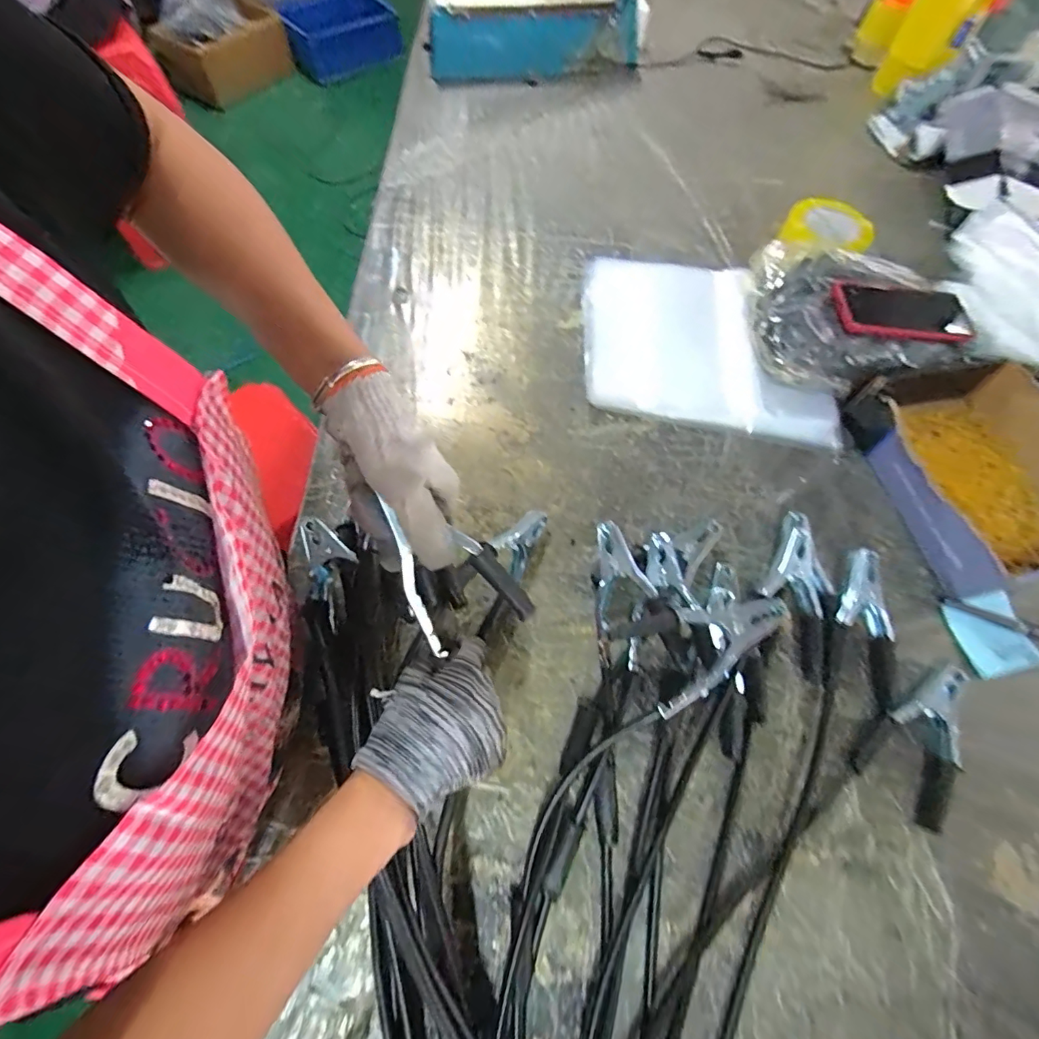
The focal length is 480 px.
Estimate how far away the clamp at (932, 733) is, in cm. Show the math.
Edge pixels: (935, 666), (935, 834)
Real size ≈ 15.7 cm
Size in pixels = 834 − 666 = 168 px
Depth = focal length × real size / size in pixels = 480 × 15.7 / 168 = 44.9 cm
